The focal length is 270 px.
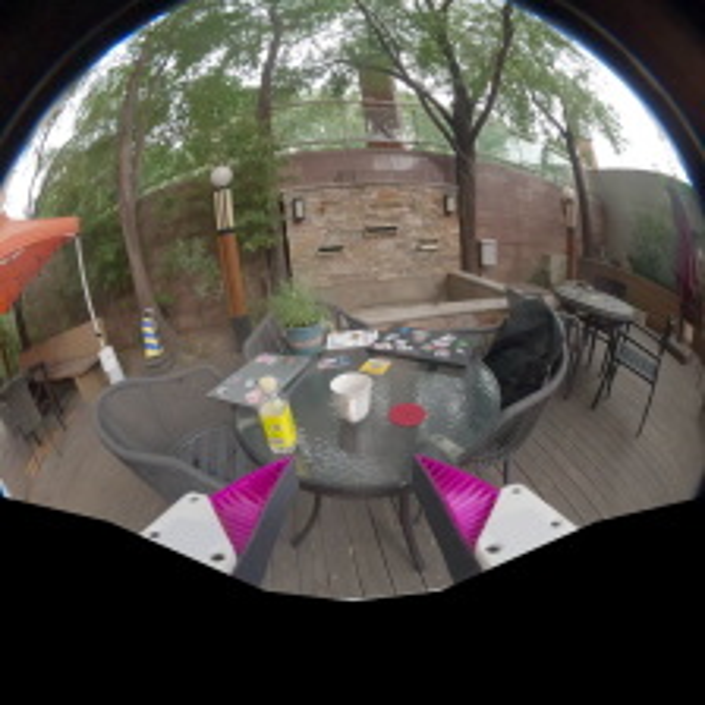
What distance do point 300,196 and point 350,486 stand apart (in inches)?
133.37

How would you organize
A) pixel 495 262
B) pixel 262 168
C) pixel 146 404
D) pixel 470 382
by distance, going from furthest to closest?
pixel 495 262 → pixel 262 168 → pixel 146 404 → pixel 470 382

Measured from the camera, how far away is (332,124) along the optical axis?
2662mm

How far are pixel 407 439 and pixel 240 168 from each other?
292.8 centimetres

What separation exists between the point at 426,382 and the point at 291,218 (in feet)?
10.016

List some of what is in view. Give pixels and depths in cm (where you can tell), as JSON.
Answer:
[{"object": "round glass table", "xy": [394, 426]}, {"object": "white cup", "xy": [350, 398], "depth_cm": 59.0}, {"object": "yellow cup", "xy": [278, 420], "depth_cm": 51.5}, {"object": "table we note metal chairs", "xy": [158, 432], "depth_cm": 102.9}, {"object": "stone wall", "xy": [379, 228], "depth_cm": 337.9}]

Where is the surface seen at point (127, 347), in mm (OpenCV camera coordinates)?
(-2895, -41, 2594)

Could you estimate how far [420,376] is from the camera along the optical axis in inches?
31.78

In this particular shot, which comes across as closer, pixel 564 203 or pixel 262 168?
pixel 262 168

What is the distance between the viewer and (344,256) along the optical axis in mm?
3440

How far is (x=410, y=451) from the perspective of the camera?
532mm

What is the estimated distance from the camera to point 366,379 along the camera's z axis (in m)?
0.630

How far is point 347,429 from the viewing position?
2.014 feet

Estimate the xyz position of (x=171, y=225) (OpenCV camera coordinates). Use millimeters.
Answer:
(-2026, -1396, 2294)

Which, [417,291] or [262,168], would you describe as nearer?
[262,168]

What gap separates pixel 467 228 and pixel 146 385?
13.554ft

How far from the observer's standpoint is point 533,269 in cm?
407.5

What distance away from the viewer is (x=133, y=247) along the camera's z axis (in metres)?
1.771
